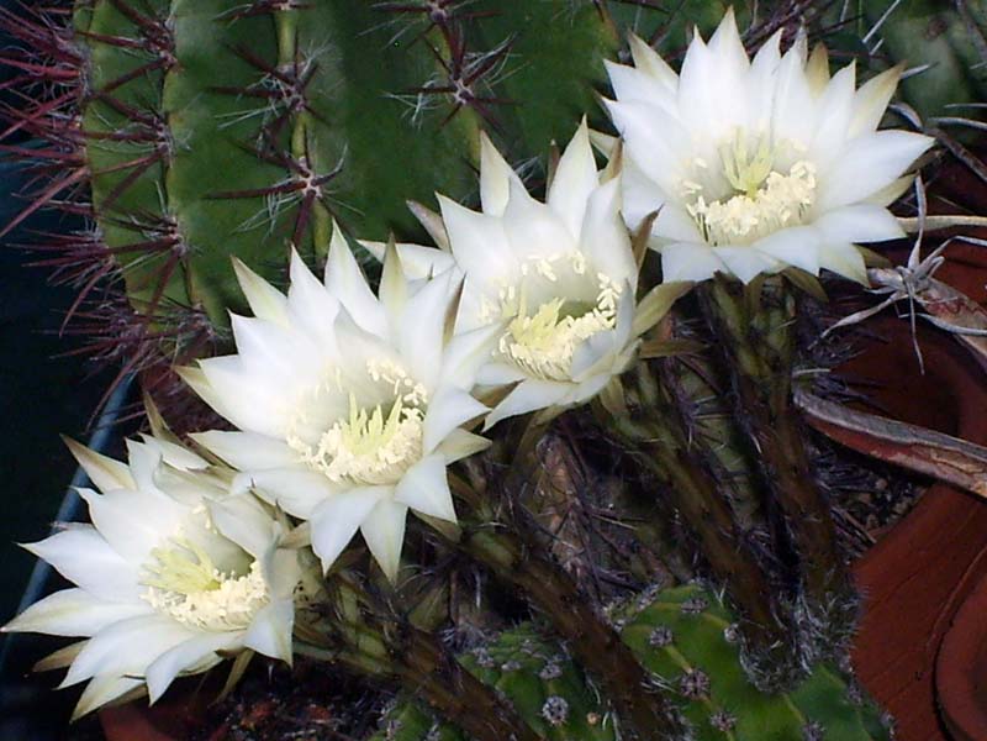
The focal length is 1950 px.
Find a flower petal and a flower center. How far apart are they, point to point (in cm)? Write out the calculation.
Flower petal: pixel (127, 647), depth ≈ 57.4 cm
Flower center: pixel (371, 434), depth ≈ 57.6 cm
Gap across the image ≈ 9.6 cm
Depth gap = 57.6 - 57.4 = 0.2 cm
Total distance = √(gap across the image² + depth gap²) = √(9.6² + 0.2²) = 9.6 cm
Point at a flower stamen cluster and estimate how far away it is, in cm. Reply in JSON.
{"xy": [755, 205], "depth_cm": 59.6}
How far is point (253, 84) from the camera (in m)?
0.722
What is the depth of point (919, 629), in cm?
74.3
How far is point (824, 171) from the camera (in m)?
0.605
